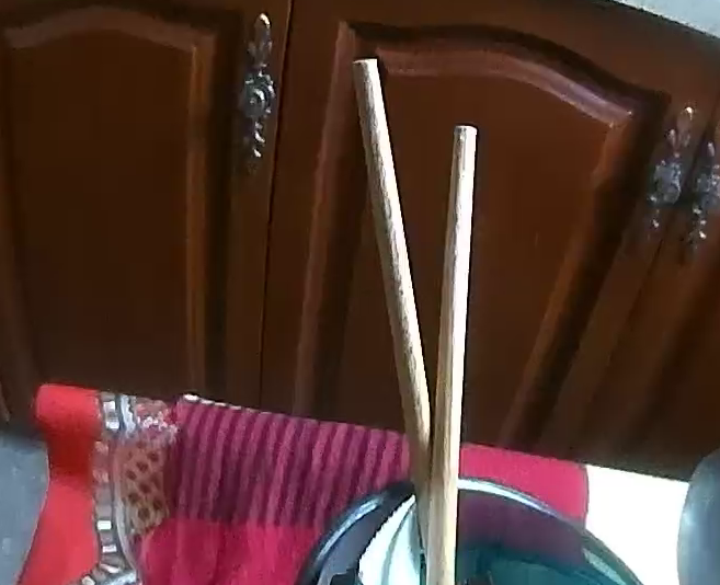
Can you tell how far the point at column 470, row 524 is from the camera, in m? 0.189 meters
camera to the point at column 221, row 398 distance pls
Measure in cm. 85.6 centimeters
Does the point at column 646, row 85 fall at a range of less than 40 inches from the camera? yes
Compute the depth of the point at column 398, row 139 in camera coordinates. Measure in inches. 25.4 inches
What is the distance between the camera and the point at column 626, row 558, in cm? 28.9 centimeters
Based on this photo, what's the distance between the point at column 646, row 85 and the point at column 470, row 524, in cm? 52.3 centimeters
